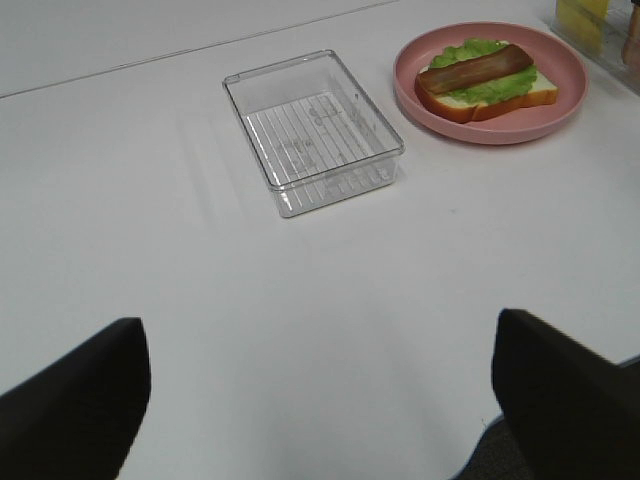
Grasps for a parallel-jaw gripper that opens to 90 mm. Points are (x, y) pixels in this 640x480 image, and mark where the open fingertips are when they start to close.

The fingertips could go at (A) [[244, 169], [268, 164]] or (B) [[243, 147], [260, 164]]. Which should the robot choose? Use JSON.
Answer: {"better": "A", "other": "too_narrow"}

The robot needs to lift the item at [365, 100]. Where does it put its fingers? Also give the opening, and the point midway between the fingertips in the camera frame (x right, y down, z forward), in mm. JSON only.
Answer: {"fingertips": [[342, 129], [407, 134]], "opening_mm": 68, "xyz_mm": [59, -91, 520]}

